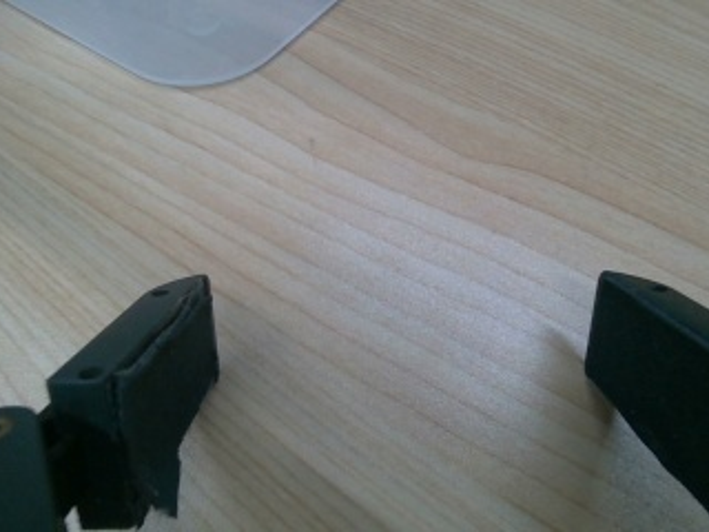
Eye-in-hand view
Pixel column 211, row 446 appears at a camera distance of 0.094 m.
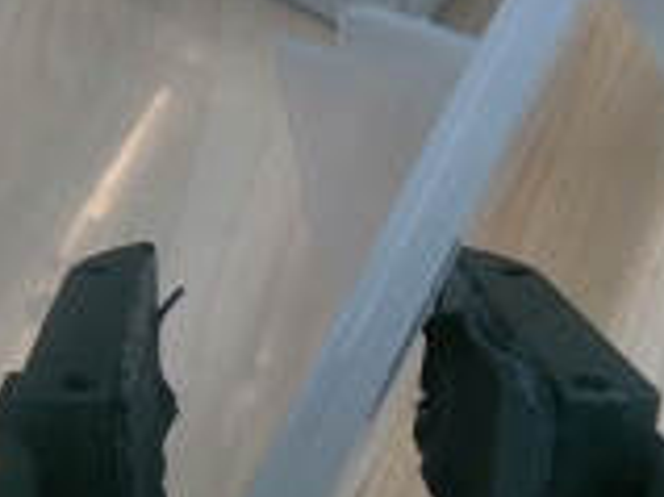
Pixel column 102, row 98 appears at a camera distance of 0.192 m.
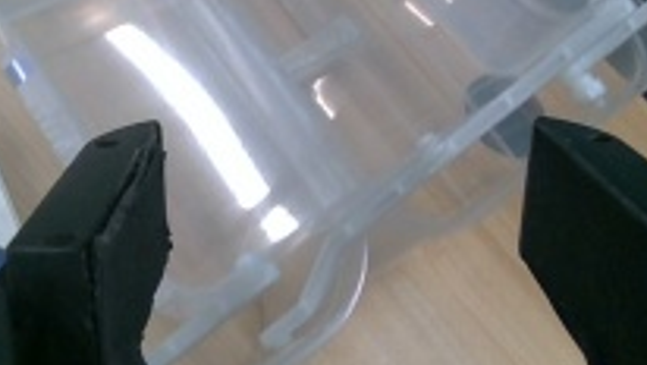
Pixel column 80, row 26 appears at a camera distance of 0.267 m.
